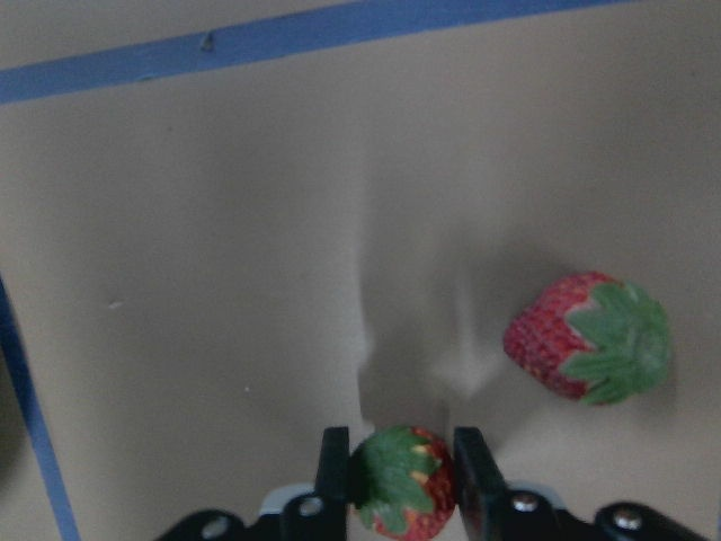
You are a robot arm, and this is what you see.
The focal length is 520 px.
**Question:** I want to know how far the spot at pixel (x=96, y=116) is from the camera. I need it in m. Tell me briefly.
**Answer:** Measured from the camera, the spot at pixel (x=96, y=116) is 0.158 m away.

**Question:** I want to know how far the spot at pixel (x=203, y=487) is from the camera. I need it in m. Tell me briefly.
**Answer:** Measured from the camera, the spot at pixel (x=203, y=487) is 0.192 m away.

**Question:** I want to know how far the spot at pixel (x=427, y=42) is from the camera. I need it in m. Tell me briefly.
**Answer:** Measured from the camera, the spot at pixel (x=427, y=42) is 0.131 m away.

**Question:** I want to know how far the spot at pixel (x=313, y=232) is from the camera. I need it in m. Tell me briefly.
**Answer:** Measured from the camera, the spot at pixel (x=313, y=232) is 0.153 m away.

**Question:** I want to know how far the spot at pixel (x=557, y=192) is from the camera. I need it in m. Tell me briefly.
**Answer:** Measured from the camera, the spot at pixel (x=557, y=192) is 0.134 m away.

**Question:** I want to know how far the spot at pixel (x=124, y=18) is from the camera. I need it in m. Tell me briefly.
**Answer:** Measured from the camera, the spot at pixel (x=124, y=18) is 0.147 m away.

